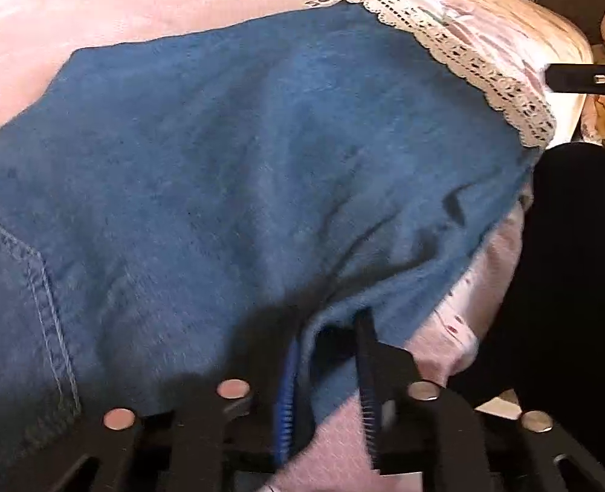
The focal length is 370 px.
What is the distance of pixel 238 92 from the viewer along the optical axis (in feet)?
0.563

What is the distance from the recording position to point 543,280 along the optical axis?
18.9 cm

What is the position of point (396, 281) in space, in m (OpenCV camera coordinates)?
(0.033, 0.013, 0.129)

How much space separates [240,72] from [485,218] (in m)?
0.151

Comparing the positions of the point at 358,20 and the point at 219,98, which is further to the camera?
the point at 358,20

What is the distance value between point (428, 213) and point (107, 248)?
13.0 centimetres

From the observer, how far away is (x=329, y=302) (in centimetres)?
12.0

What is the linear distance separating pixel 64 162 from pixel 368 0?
0.271m

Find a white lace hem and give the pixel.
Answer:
[468, 69]

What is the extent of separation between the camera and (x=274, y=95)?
0.170 m

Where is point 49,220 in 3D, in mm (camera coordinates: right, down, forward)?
(-93, -8, 113)

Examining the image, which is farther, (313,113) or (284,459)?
(313,113)

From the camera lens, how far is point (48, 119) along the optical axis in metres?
0.139

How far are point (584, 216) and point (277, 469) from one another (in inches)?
9.20

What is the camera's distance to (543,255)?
197mm

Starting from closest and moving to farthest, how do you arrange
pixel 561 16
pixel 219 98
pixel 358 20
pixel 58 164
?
pixel 58 164 < pixel 219 98 < pixel 358 20 < pixel 561 16

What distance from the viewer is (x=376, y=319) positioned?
0.125m

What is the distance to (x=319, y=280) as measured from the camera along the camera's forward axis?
12.8 cm
